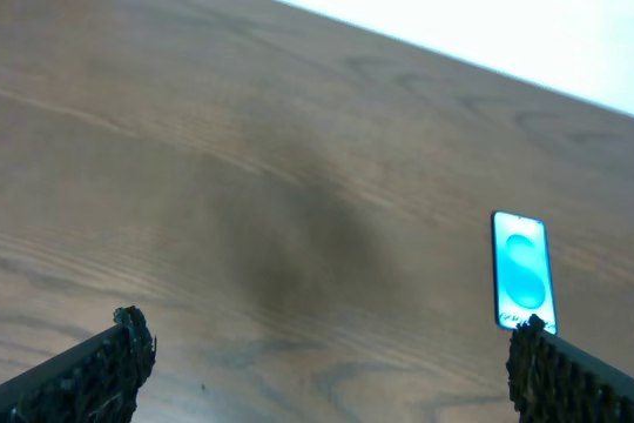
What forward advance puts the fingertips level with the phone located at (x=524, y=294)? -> Estimated 30.6 centimetres.
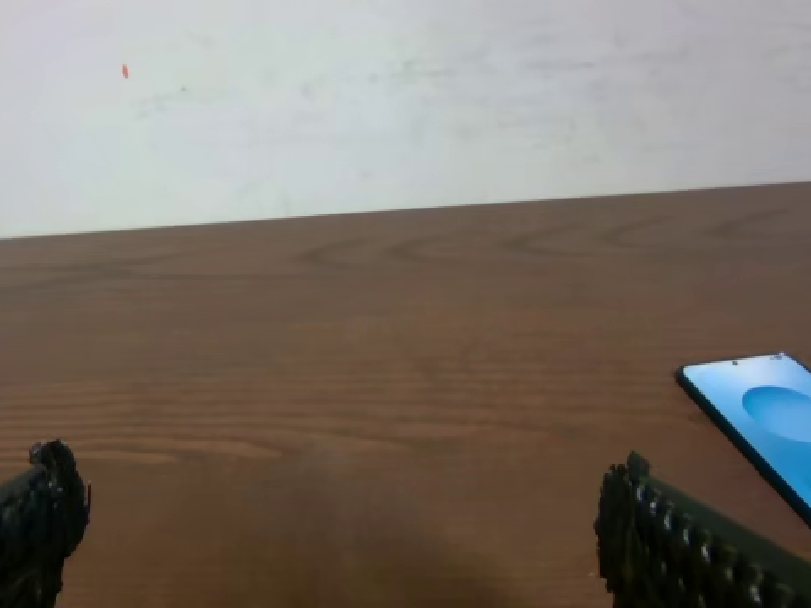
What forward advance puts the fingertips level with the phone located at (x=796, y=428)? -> Estimated 17.2 centimetres.
